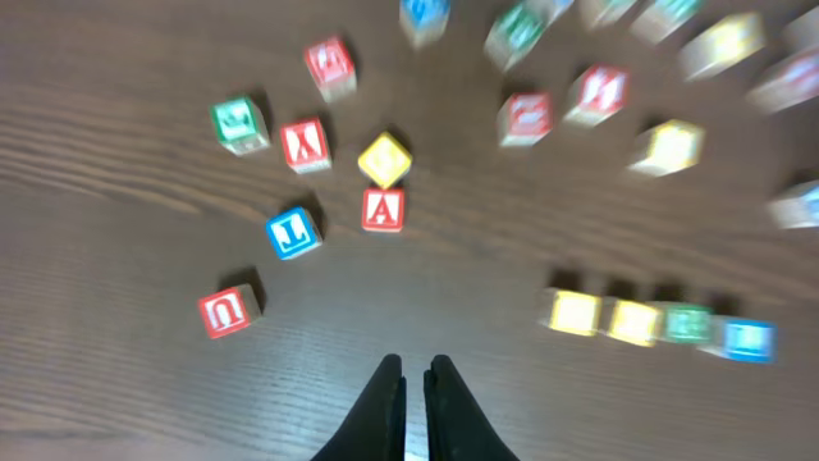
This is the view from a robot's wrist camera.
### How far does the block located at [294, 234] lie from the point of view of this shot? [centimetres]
30.9 cm

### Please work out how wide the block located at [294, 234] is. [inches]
1.3 in

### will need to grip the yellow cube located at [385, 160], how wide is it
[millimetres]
32 mm

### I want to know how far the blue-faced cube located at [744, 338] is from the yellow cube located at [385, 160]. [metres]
0.309 m

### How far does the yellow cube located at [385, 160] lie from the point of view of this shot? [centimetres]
31.5 cm

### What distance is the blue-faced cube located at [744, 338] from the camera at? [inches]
12.6 in

